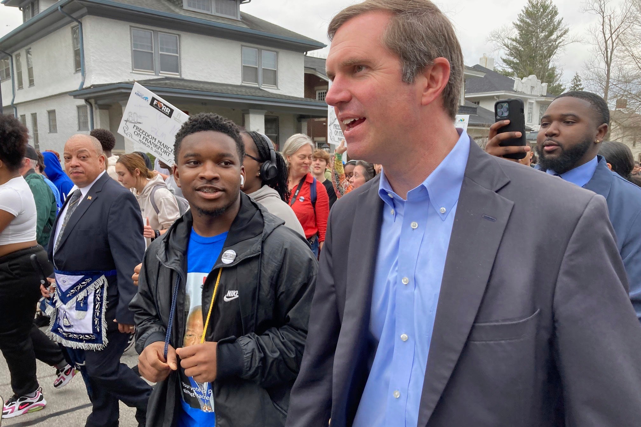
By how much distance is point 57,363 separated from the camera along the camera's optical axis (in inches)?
171

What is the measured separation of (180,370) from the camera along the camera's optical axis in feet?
6.98

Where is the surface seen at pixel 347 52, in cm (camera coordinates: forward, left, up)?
(142, -9, 53)

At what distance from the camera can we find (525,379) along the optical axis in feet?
3.62

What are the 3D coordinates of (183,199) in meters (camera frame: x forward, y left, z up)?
(5.52, 1.75, 0.18)

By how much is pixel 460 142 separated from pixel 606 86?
76.9 feet

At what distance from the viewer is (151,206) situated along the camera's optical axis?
17.0 feet

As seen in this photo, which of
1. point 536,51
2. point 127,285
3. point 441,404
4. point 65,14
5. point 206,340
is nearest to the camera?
point 441,404

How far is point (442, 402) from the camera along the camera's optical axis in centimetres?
117

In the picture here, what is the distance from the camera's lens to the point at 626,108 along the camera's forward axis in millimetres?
20203

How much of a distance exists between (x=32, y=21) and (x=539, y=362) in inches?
907

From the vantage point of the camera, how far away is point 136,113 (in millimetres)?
5277

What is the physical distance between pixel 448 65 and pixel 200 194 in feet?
4.29

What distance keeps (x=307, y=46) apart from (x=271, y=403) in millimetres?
21551

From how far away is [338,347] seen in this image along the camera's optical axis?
1468mm

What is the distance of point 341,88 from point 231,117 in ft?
63.1

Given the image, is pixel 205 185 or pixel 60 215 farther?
pixel 60 215

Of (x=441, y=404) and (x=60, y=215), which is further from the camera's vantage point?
(x=60, y=215)

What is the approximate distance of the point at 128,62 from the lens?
1697 centimetres

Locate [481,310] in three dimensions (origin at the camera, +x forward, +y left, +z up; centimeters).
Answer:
(115, -43, -26)

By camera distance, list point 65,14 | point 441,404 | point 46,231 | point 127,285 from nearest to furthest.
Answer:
1. point 441,404
2. point 127,285
3. point 46,231
4. point 65,14

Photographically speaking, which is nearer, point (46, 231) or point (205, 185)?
point (205, 185)

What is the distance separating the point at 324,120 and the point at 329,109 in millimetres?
16314
